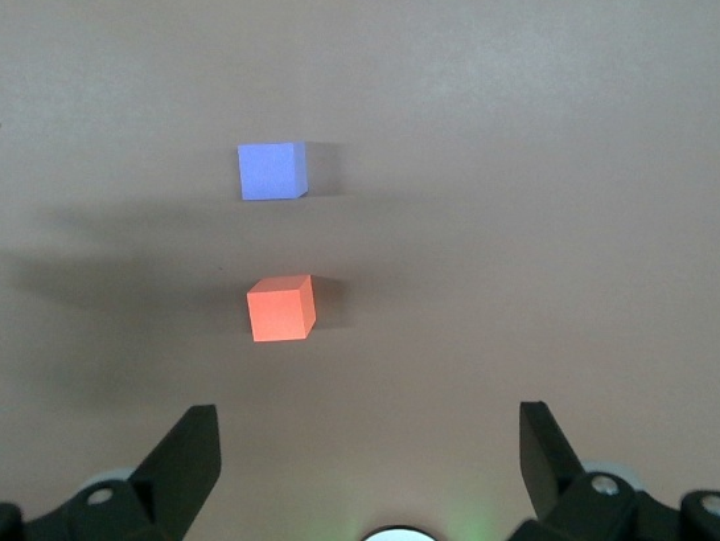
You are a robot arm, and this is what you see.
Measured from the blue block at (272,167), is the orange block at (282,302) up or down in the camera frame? down
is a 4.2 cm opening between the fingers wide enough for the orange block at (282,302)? No.
